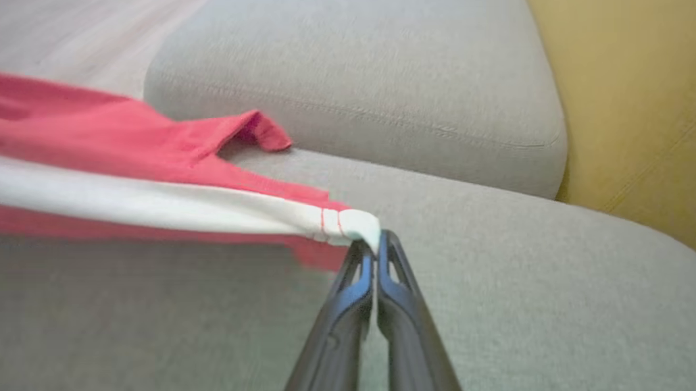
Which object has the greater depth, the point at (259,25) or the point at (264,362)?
the point at (259,25)
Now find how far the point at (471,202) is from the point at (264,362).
7.5 inches
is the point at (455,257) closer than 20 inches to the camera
yes
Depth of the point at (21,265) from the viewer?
7.5 inches
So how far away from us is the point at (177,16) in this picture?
48.0 inches
